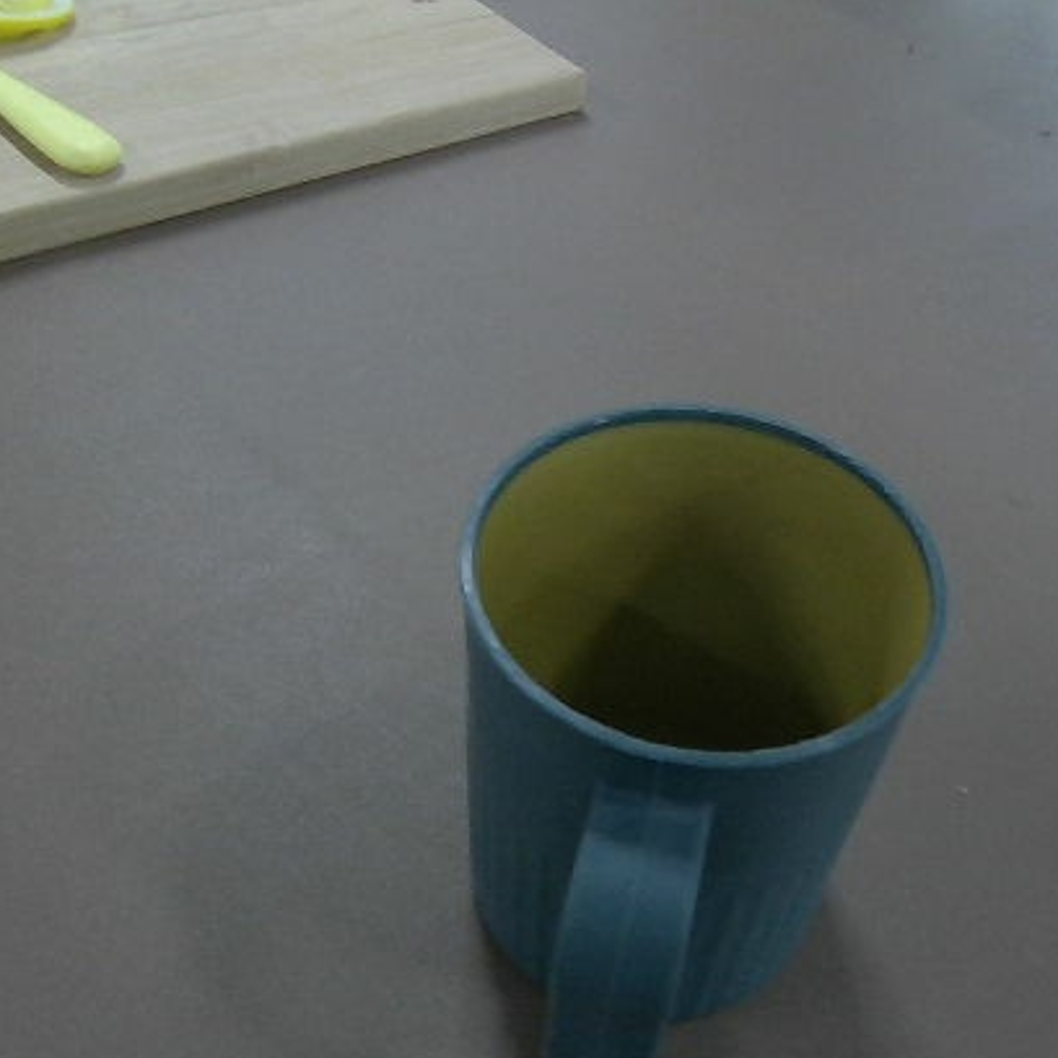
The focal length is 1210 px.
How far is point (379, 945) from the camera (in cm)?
24.6
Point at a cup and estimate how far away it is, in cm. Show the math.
Location: (706, 597)
Edge pixels: (525, 971), (779, 423)
Apparent span = √((779 − 525)² + (971 − 423)²) = 604 px
Actual span ≈ 11.7 cm
Depth = focal length × actual span / apparent span = 1210 × 11.7 / 604 = 23.4 cm
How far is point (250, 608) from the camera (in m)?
0.303
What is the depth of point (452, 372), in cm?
38.1
